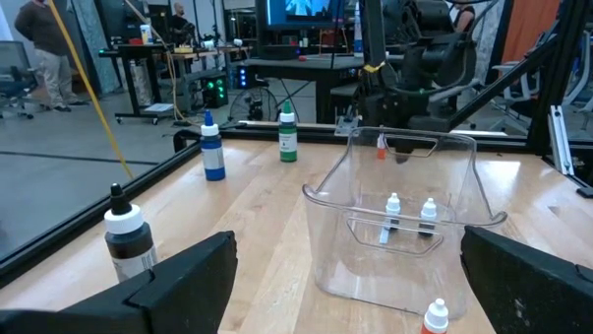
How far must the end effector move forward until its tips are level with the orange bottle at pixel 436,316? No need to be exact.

9 centimetres

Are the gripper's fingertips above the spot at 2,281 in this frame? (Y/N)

Y

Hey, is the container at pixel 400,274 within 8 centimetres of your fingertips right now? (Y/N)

N

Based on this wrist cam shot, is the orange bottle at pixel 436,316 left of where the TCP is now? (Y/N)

N

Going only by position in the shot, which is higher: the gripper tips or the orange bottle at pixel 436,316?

the gripper tips

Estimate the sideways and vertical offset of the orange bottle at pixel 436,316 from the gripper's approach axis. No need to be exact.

8 centimetres to the right, 12 centimetres down

